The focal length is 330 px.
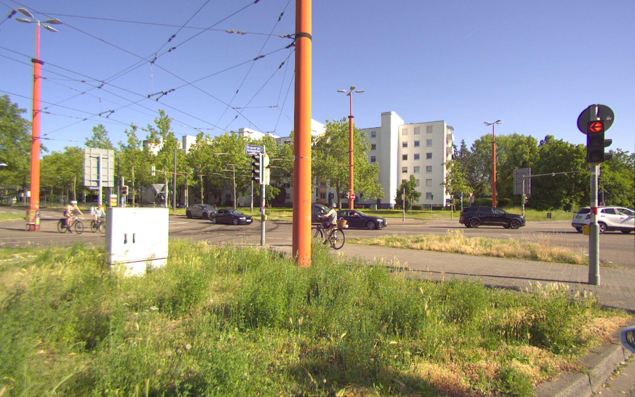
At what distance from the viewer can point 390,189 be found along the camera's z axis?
7047 cm

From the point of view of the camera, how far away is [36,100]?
2010 cm

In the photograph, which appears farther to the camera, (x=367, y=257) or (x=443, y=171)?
(x=443, y=171)

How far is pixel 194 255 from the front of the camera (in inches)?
309

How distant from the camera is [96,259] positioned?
6414 mm

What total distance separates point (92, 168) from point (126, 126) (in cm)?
2477

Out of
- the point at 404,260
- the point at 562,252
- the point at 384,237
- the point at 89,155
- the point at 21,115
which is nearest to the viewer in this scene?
the point at 404,260

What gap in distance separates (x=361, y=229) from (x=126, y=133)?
45.8m

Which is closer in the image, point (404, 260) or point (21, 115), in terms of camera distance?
point (404, 260)

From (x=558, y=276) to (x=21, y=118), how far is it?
77.0 metres

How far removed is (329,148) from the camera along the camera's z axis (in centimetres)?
5501

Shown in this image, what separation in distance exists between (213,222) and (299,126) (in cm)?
2200

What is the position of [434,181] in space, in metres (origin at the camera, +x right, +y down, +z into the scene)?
(24.59, -4.08, 70.05)

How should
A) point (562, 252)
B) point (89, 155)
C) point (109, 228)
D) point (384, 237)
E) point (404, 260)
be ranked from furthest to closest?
point (89, 155)
point (384, 237)
point (562, 252)
point (404, 260)
point (109, 228)

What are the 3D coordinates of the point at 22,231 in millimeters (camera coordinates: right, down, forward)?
(-16390, 1610, 17966)

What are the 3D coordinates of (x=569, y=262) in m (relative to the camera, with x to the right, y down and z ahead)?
(6.68, 1.59, 8.71)

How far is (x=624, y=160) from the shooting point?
7171 cm

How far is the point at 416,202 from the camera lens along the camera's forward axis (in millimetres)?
66721

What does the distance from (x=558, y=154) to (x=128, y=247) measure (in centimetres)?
6975

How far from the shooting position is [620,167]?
67507 mm

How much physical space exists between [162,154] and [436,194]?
53.1 metres

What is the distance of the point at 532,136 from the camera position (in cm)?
7563

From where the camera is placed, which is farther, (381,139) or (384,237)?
(381,139)
